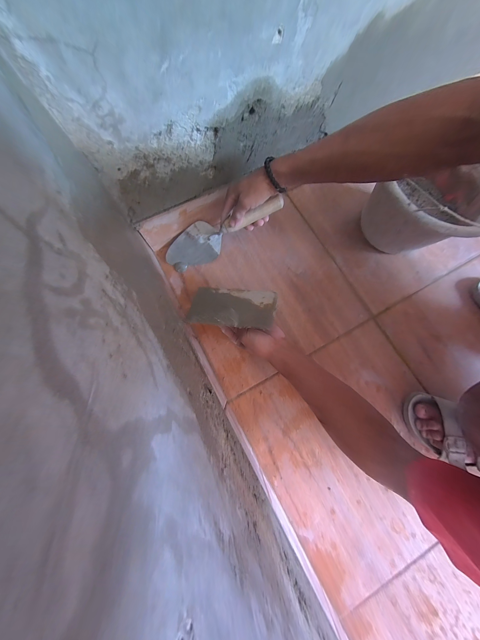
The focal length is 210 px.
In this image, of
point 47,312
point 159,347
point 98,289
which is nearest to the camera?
point 47,312

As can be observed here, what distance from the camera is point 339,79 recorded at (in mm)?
358

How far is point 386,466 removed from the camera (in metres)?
0.28

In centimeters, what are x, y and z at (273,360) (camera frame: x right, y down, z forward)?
(5.8, 7.1, 36.9)

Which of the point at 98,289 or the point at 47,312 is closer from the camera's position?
the point at 47,312

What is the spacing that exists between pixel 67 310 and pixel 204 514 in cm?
11.5

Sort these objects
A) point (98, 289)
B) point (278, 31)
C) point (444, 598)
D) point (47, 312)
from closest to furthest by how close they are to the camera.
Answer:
1. point (47, 312)
2. point (98, 289)
3. point (278, 31)
4. point (444, 598)

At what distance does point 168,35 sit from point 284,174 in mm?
201

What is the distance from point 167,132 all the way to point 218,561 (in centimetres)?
44.2

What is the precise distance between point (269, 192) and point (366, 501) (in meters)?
0.59

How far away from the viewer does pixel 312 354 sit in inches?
17.98

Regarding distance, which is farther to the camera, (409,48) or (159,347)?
(409,48)

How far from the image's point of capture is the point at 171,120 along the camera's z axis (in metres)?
0.29

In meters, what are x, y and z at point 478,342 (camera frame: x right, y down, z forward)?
(0.525, 0.050, 0.461)

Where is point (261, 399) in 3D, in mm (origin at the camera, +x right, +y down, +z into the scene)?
(43, 163, 430)

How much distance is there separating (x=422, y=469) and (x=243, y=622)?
0.836 ft

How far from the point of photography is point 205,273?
1.618ft

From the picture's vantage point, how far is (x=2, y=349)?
51 millimetres

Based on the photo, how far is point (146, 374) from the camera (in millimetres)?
123

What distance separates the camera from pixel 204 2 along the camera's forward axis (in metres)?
0.21

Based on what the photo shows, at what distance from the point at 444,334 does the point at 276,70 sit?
58.4 cm

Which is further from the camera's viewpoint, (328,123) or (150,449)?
(328,123)

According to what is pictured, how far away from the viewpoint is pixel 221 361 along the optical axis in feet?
1.47
